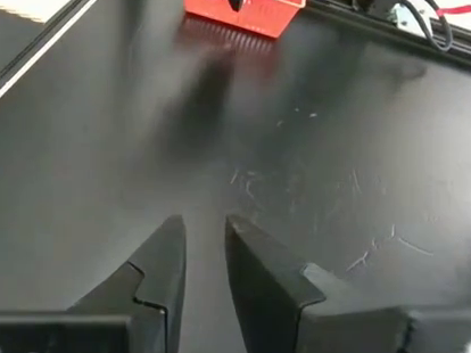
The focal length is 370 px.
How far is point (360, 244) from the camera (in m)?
0.319
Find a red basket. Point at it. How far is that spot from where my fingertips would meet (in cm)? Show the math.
Where the fingertips would meet: pixel (217, 238), depth ≈ 10.9 cm
Red basket: pixel (270, 7), depth ≈ 43.8 cm
Ahead = object depth - fingertip depth = 43.8 - 10.9 = 32.9 cm
Right of the fingertips ≈ 9.5 cm
Down from the fingertips ≈ -21.8 cm
Distance = sqrt(ahead^2 + right^2 + down^2) = sqrt(32.9^2 + 9.5^2 + (-21.8)^2) = 40.6 cm
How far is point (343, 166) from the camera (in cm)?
36.8
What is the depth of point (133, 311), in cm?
5.7
